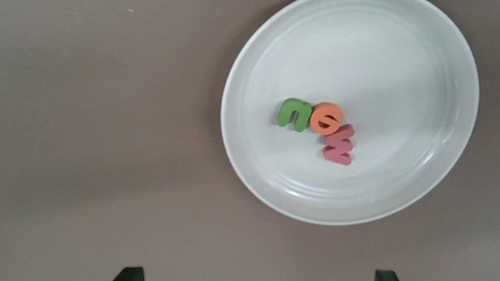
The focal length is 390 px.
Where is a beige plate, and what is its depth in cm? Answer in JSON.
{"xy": [436, 44], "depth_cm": 28.6}
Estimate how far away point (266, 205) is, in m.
0.36
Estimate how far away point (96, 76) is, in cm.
29.4
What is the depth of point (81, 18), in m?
0.28
